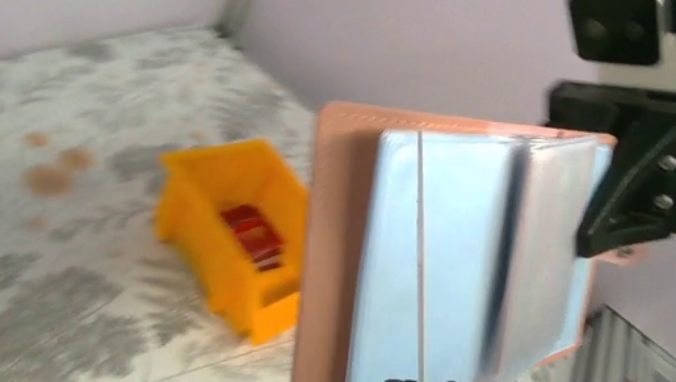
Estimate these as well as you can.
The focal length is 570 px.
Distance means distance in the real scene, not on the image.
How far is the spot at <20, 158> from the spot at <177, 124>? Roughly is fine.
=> 7 in
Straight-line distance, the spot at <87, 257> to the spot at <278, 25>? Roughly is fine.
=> 20 in
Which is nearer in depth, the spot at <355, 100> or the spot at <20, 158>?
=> The spot at <20, 158>
